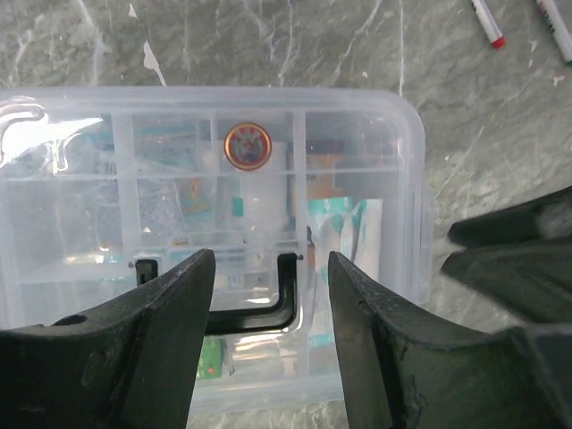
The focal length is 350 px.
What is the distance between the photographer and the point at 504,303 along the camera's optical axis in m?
0.180

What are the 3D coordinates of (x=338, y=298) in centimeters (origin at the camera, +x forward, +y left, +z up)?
(13.4, -2.0, -3.1)

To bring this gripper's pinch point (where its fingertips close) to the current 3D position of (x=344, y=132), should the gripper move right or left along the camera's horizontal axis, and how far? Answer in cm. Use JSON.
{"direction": "right", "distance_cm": 2.8}

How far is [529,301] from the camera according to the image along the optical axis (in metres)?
0.175

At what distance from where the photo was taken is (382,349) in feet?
0.280

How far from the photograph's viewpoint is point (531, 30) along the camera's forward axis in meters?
0.317

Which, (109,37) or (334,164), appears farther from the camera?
(109,37)

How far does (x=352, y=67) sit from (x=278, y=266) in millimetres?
206

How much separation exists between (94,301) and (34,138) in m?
0.080

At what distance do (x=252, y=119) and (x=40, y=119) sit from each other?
0.096 m

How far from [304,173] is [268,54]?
0.531ft

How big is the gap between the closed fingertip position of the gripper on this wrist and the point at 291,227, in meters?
0.034

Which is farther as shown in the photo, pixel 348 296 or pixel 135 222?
pixel 135 222

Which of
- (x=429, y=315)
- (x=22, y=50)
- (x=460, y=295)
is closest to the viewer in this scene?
(x=429, y=315)

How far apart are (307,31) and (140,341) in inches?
11.12

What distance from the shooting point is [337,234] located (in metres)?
0.187

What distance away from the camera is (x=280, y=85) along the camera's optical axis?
295 mm

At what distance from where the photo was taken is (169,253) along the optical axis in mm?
170

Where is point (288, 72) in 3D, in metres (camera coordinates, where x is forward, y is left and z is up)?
(0.294, -0.003, 0.121)

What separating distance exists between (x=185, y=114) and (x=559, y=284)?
196mm

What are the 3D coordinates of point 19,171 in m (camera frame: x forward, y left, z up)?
(0.160, 0.123, 0.021)

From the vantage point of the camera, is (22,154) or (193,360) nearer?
(193,360)

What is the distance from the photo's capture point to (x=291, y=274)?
0.179 metres

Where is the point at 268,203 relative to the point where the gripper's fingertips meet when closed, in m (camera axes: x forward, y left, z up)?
(0.028, 0.010, 0.026)

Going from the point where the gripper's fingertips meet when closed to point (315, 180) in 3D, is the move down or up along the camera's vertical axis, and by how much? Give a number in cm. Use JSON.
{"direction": "up", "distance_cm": 3.7}

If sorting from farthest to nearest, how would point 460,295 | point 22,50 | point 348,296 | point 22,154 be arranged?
point 460,295 → point 22,50 → point 22,154 → point 348,296

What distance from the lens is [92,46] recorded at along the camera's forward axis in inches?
10.68
